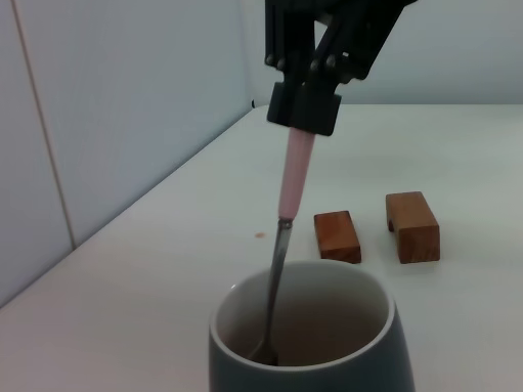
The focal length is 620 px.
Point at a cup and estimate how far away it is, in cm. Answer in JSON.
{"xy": [340, 345], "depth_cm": 28.4}
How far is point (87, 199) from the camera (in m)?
0.530
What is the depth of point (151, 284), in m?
0.454
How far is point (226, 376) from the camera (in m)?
0.237
